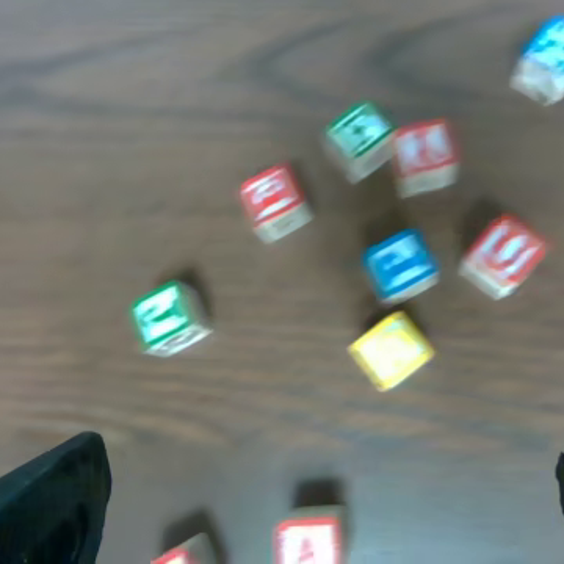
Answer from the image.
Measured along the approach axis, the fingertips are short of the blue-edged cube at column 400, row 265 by 18 centimetres.
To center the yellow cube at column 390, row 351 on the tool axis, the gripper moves 3 centimetres to the right and 8 centimetres down.
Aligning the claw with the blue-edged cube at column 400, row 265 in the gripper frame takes 4 centimetres to the right and 4 centimetres down.
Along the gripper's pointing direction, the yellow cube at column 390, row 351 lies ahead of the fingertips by 15 centimetres.
